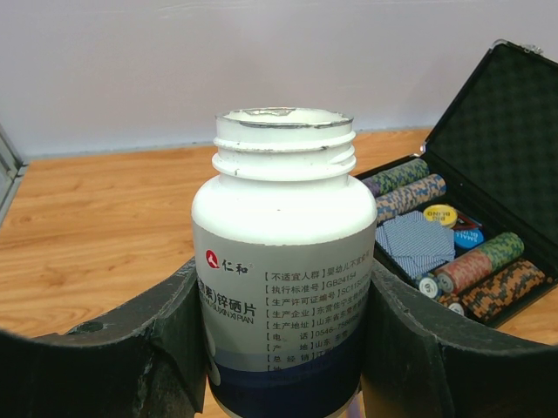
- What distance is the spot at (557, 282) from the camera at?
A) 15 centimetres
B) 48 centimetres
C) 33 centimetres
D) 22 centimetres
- B
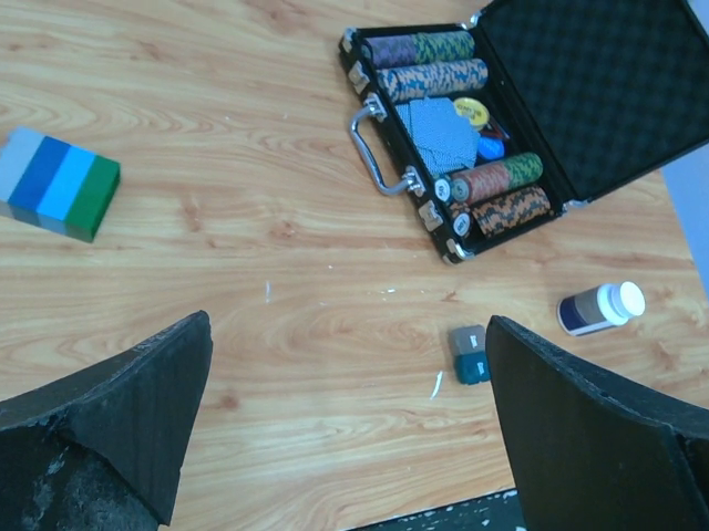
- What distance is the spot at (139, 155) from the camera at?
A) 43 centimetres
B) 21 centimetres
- A
